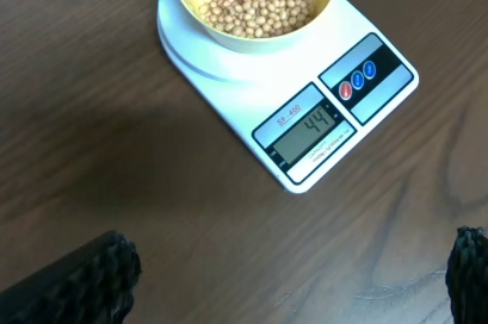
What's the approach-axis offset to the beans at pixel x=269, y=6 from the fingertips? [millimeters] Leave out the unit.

247

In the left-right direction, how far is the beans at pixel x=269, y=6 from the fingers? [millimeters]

left 22

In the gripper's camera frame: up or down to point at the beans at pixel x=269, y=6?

up

